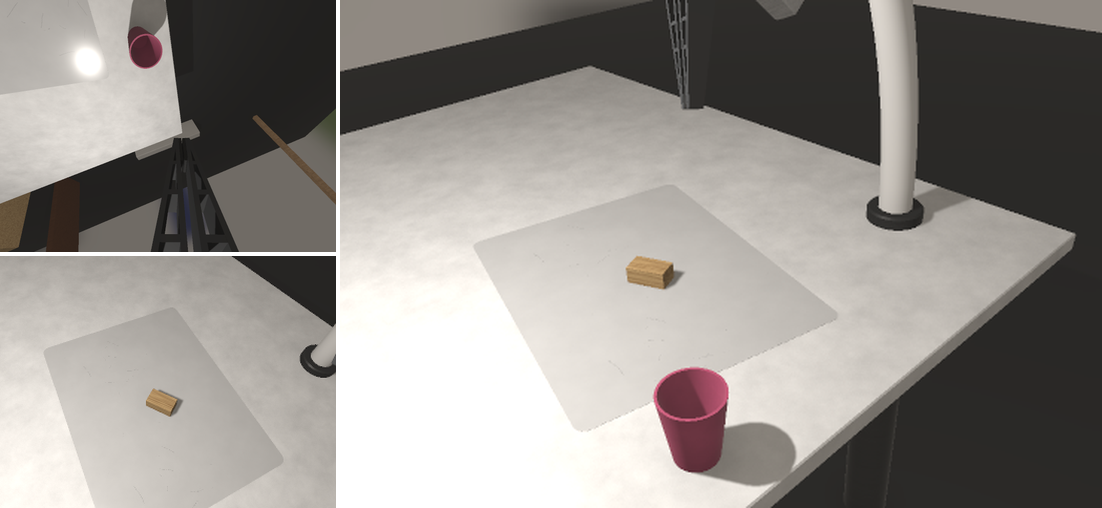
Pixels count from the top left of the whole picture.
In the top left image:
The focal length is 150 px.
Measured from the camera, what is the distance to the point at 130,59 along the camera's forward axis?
408 mm

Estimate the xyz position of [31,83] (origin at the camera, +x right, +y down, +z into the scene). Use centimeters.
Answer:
(-33.6, -10.4, 36.9)

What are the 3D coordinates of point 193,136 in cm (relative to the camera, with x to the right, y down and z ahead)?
(31.1, 13.1, 182.8)

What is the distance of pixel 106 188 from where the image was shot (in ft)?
8.463

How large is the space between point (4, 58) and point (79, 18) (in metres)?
0.182

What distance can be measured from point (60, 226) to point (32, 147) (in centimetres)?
157.5

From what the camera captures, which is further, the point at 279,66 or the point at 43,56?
the point at 279,66

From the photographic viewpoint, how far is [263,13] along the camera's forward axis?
121.2cm

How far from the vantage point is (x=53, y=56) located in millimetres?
343

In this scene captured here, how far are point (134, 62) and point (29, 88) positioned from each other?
0.280m

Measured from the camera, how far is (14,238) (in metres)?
1.422

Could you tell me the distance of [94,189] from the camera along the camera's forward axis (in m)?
2.477

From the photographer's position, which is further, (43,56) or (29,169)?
(29,169)

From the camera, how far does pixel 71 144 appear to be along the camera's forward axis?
56.4cm

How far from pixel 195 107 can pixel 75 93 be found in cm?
148.8

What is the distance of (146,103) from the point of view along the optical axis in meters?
0.541

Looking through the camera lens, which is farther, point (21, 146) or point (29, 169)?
point (29, 169)
